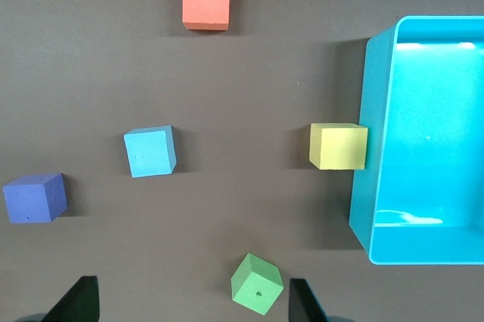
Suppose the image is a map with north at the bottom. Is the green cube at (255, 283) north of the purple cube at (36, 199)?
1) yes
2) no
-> 1)
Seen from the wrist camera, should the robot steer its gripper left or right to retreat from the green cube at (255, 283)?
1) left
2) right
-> 1)
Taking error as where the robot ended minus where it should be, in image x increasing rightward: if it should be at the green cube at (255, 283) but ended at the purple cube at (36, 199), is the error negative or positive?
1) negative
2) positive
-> 1)
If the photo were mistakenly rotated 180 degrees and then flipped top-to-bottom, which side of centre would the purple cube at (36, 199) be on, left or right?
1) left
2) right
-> 2)
